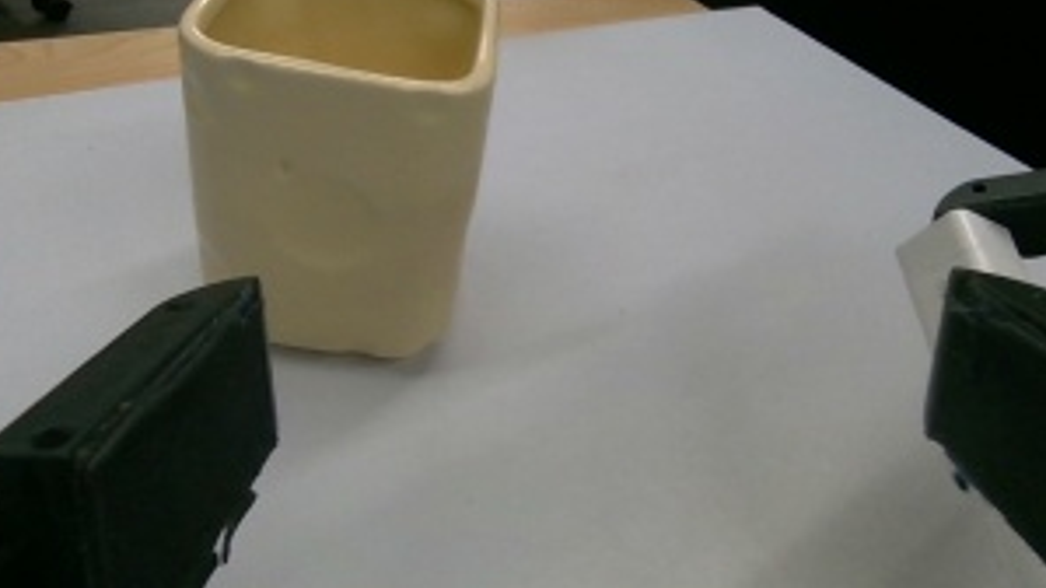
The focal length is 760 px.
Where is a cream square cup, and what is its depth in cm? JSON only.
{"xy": [337, 40], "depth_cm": 25.8}
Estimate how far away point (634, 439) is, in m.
0.259
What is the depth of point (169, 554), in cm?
7.1
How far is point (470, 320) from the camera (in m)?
0.286
